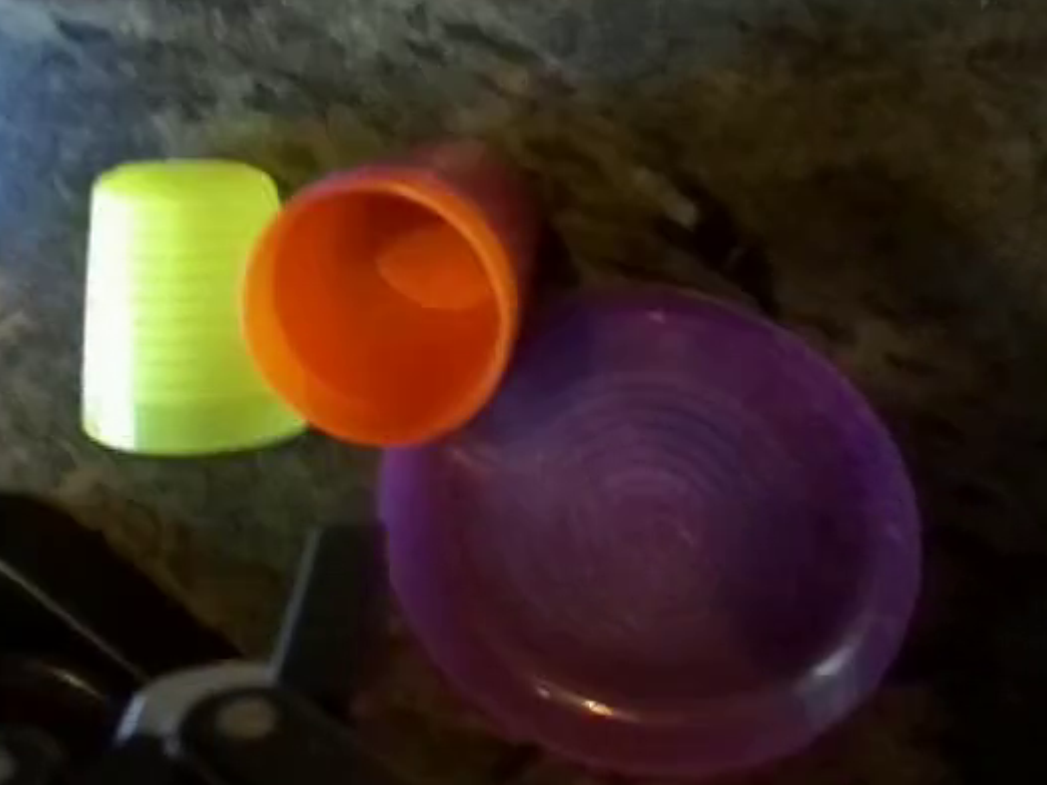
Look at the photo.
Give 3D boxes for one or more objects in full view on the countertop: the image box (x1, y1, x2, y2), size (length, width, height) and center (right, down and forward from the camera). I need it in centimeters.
1. orange cup: [242, 142, 537, 447], [8.0, 7.8, 8.6], [-3.4, -4.1, 45.9] cm

